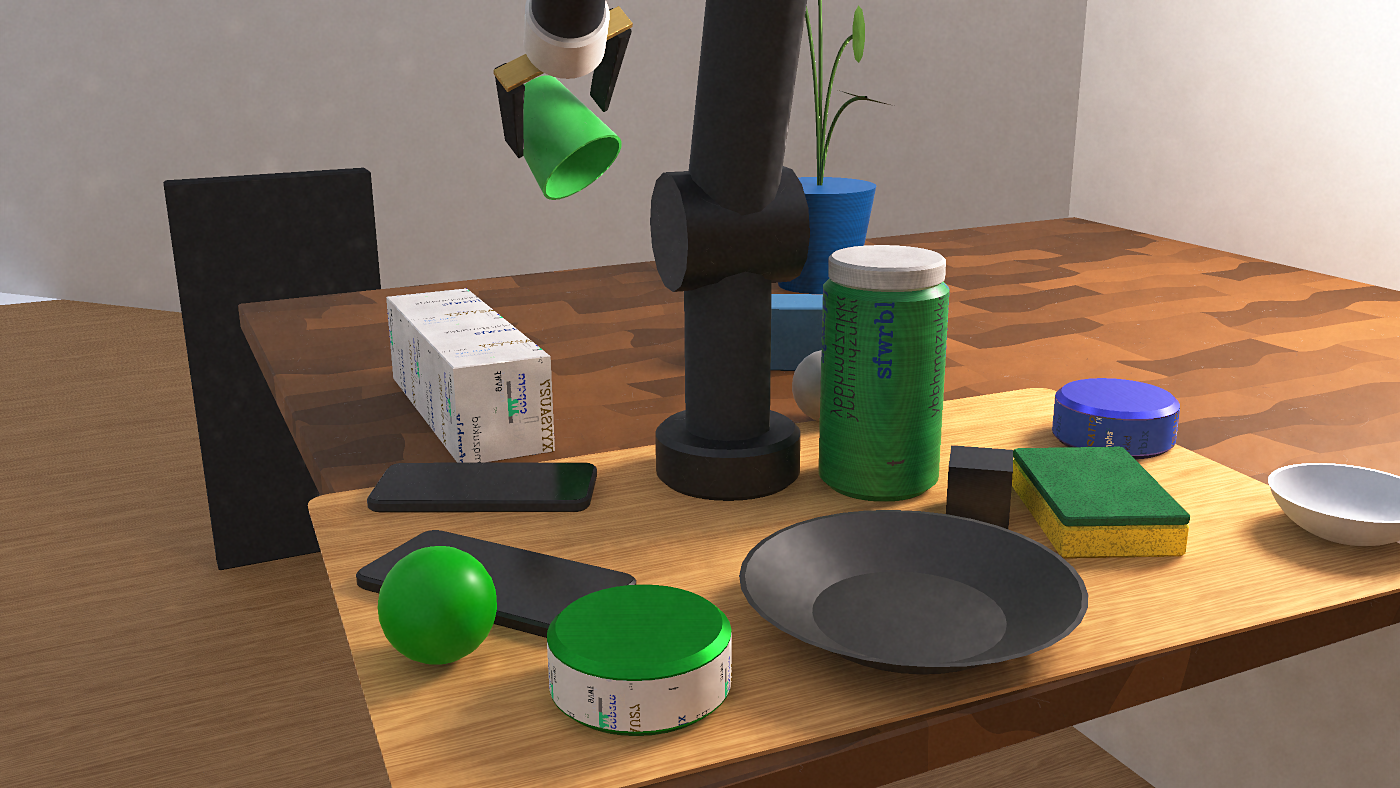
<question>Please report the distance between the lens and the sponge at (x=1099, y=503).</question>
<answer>Around 72.2 cm.</answer>
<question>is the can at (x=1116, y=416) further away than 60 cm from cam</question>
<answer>Yes.</answer>
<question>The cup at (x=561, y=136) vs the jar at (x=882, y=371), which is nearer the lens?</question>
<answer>The jar.</answer>
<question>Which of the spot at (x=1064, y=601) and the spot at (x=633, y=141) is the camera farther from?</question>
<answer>The spot at (x=633, y=141).</answer>
